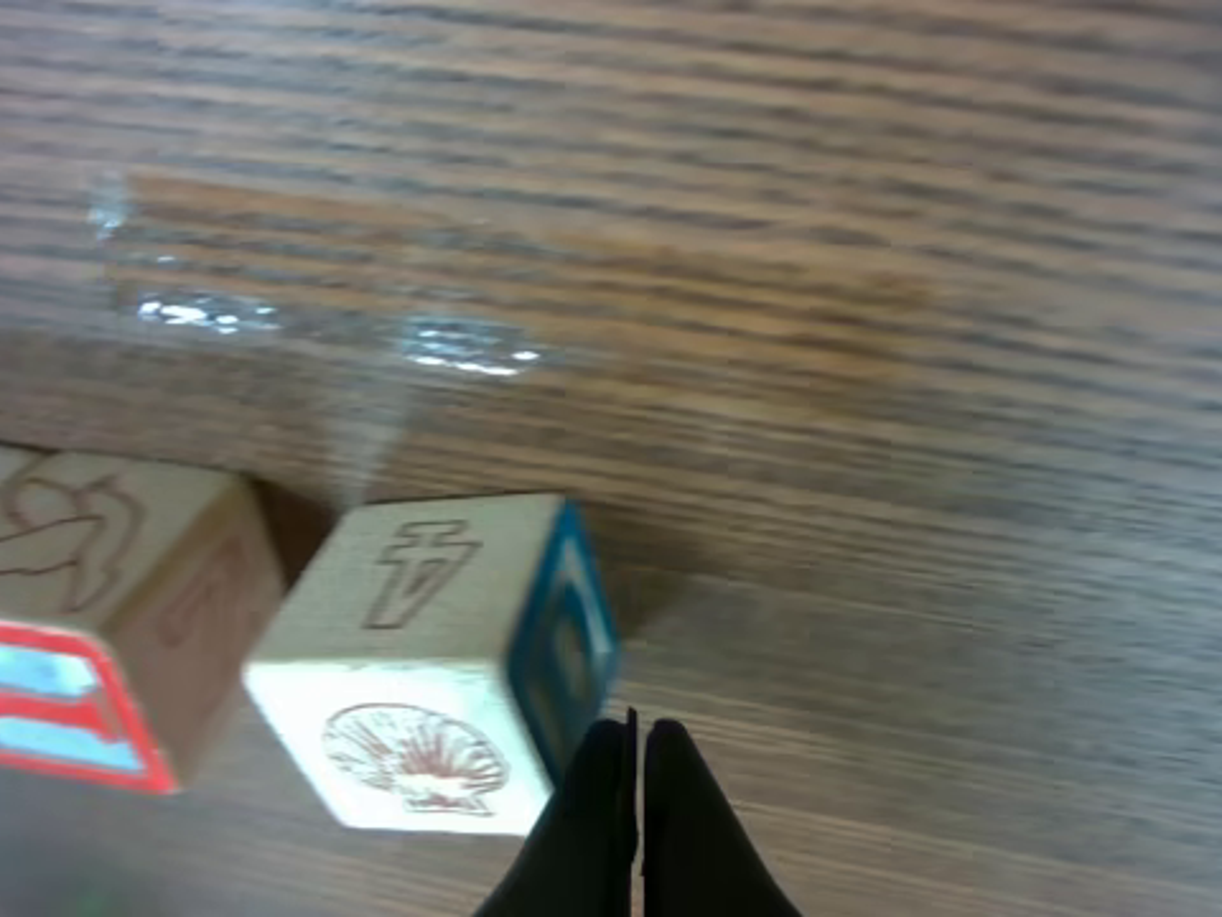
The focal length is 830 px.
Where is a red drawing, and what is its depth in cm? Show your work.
Location: (411, 752)
Endpoints: (333, 716), (486, 792)
Size in pixels = sqrt((486 - 333)^2 + (792 - 716)^2) = 171 px
Real size ≈ 1.8 cm
Distance from the camera = focal length * real size / size in pixels = 830 * 1.8 / 171 = 8.7 cm
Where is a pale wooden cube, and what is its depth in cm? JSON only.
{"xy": [434, 663], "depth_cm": 8.1}
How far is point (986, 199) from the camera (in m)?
0.07
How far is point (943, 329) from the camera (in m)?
0.08
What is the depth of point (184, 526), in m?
0.10
